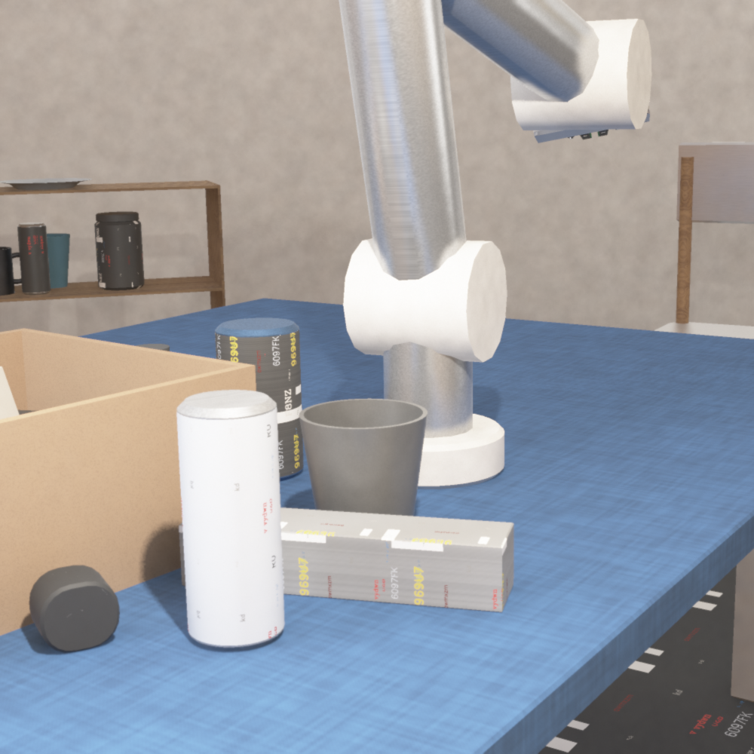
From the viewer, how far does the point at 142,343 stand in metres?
1.591

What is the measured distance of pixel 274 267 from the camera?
151.95 inches

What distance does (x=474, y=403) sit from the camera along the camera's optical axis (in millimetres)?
1228

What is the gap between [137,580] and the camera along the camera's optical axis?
0.768 meters

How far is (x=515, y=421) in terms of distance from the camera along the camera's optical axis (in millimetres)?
1153

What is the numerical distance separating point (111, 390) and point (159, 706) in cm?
35.4

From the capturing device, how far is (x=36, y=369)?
973 millimetres

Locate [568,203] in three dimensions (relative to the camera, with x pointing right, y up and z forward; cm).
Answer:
(62.5, 56.8, 406.3)

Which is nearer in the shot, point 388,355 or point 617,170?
point 388,355

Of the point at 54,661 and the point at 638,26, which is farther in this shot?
the point at 638,26

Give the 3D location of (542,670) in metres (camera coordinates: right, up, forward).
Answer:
(0.085, -0.151, 0.639)

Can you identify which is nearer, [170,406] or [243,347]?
[170,406]

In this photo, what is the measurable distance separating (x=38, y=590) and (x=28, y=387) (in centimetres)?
34.1

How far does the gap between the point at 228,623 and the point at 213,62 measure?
323.8 centimetres

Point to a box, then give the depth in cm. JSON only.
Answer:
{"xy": [395, 559], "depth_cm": 72.3}

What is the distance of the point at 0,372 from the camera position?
2.584ft

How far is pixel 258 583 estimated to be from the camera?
0.662 m

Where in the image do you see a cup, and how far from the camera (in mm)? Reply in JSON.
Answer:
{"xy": [364, 455], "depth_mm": 777}

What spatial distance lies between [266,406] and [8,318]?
126.43 inches
